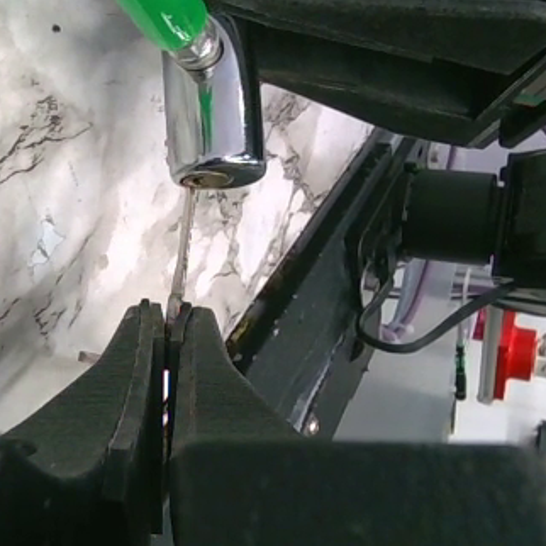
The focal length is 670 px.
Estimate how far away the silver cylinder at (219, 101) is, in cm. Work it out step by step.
True size ≈ 2.0 cm
Endpoints: (165, 106), (258, 99)
Apparent size = √((258 − 165)² + (106 − 99)²) = 93 px
Depth = focal length × true size ÷ apparent size = 670 × 2.0 ÷ 93 = 14.4 cm
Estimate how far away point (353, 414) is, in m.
0.437
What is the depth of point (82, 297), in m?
0.173
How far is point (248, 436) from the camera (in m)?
0.078
